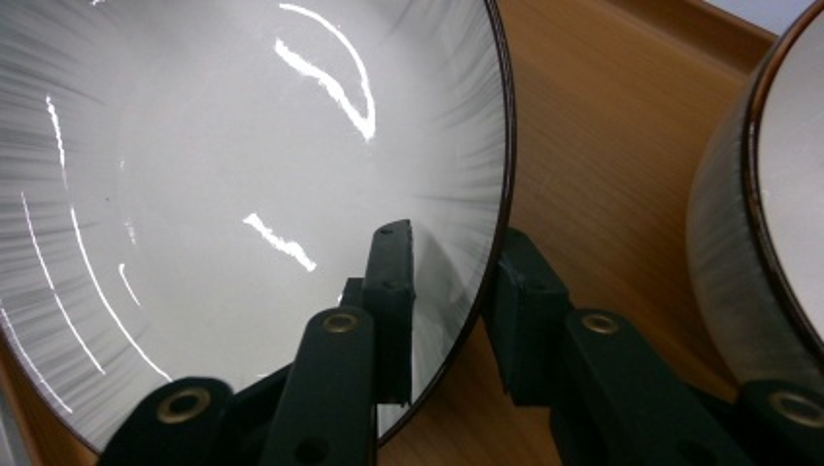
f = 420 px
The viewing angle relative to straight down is 22 degrees.
